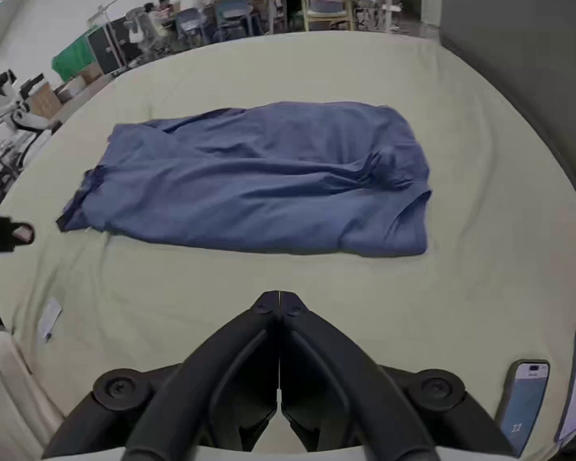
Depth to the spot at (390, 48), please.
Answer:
The camera is 60.6 cm from the spot at (390, 48).
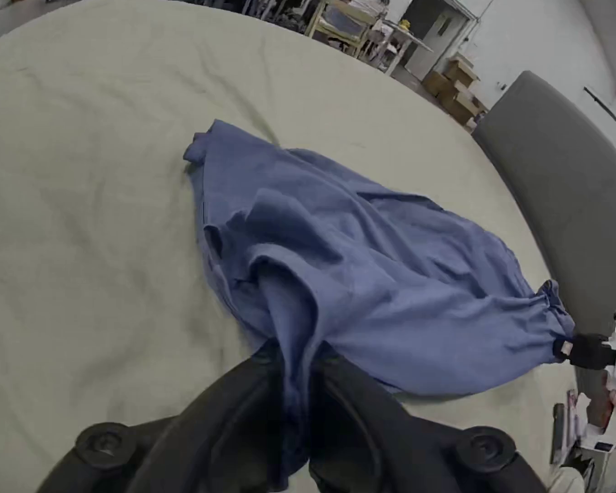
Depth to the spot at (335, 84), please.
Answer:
The camera is 57.1 cm from the spot at (335, 84).
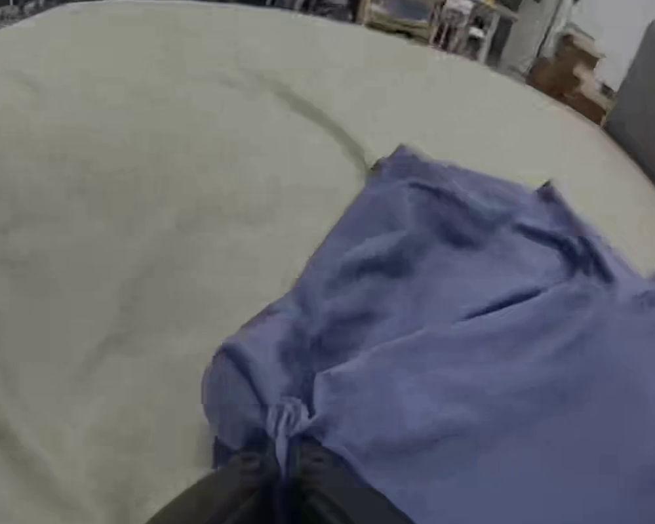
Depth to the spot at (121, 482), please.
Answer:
The camera is 13.5 cm from the spot at (121, 482).
